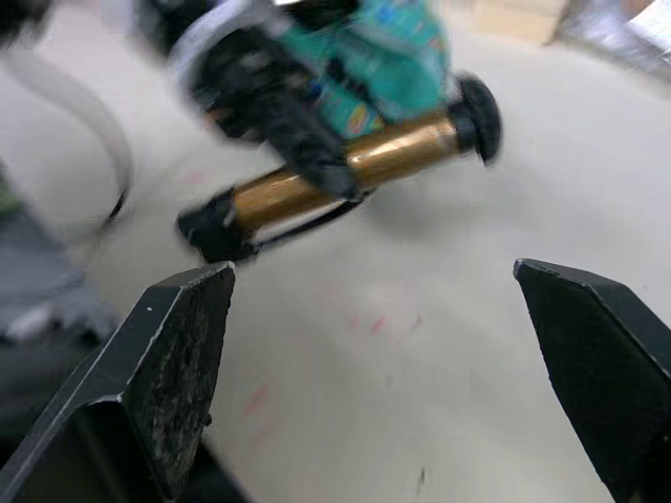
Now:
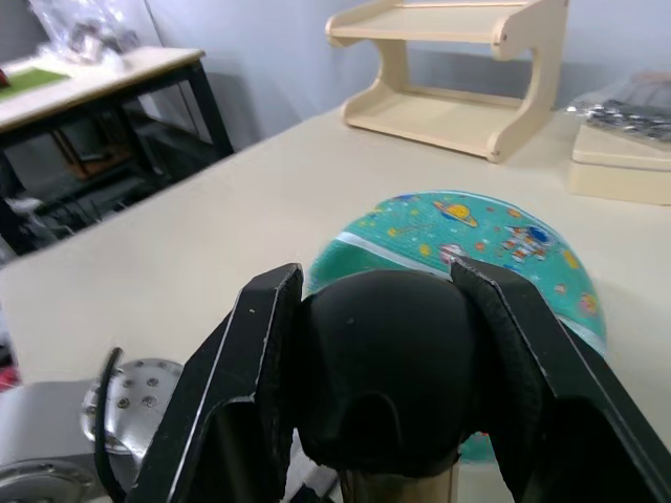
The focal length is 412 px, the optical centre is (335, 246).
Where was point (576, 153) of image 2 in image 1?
out of view
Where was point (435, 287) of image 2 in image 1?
on the gripper
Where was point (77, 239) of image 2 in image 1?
out of view
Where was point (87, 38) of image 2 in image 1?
out of view
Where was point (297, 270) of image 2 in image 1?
on the gripper
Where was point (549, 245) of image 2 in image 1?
[413, 3]
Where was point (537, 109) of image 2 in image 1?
out of view
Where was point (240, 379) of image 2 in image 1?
on the gripper
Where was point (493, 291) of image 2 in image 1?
on the gripper
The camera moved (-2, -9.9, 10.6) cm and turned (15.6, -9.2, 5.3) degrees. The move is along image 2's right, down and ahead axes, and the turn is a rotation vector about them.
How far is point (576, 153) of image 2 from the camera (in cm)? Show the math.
Match in image 1: out of view, so can't triangulate
Depth by eye ~ 45.0 cm
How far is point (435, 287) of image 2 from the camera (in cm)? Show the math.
Match in image 1: it moves with the camera, so can't triangulate
Depth by eye ~ 7.7 cm
